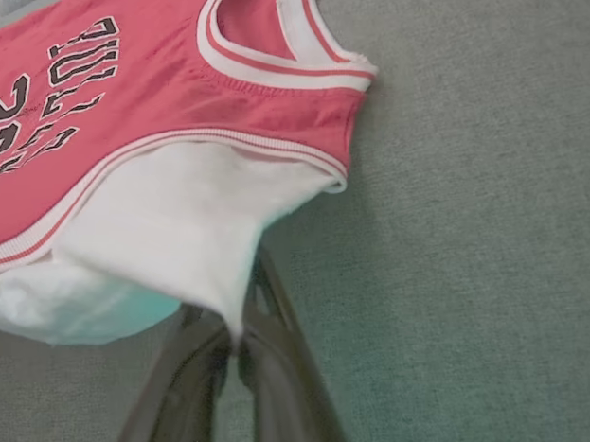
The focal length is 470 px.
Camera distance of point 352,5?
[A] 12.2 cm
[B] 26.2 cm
B
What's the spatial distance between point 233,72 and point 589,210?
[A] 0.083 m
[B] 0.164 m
B
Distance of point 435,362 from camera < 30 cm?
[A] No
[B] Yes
B
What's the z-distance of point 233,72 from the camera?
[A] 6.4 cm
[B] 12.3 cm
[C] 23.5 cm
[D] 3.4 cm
C
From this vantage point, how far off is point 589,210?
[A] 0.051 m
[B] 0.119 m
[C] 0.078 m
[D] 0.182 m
D
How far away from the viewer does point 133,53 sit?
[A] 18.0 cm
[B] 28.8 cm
B
